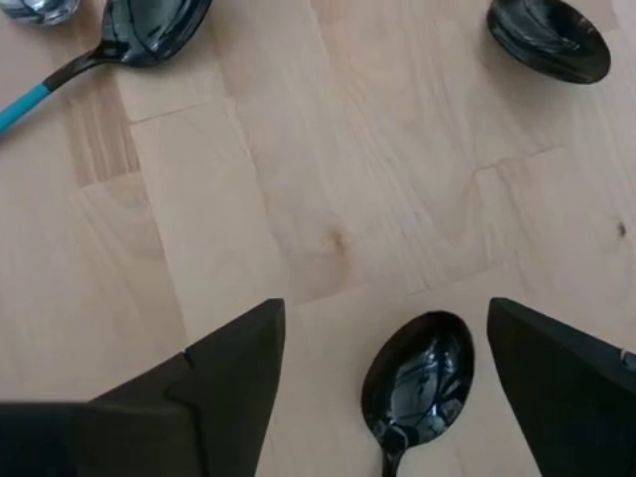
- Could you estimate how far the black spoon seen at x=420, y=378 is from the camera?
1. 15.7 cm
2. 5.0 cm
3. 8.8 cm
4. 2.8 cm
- 1
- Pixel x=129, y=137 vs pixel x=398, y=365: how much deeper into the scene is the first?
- 3.1 cm.
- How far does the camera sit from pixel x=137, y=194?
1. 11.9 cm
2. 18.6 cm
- 2
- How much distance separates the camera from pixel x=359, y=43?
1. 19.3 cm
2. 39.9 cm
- 1
